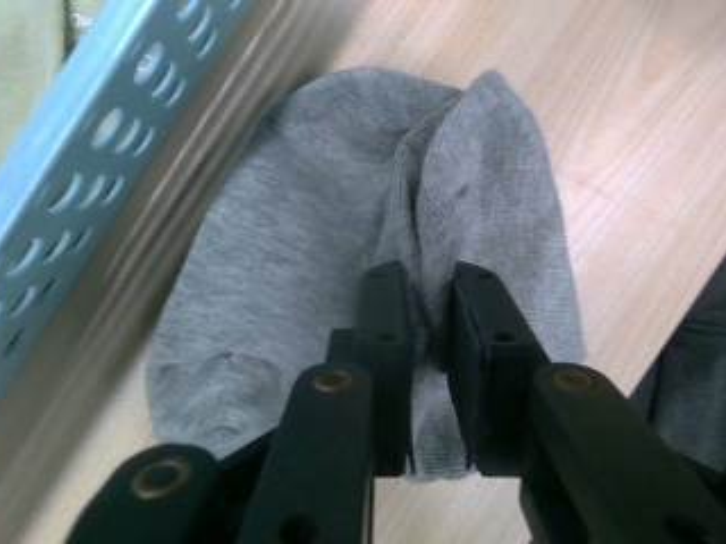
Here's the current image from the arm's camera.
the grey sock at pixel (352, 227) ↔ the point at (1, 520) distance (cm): 14.4
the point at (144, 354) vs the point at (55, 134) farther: point at (144, 354)
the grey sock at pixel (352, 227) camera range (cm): 13.8
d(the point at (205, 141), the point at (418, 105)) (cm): 6.7
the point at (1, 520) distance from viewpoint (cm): 15.7
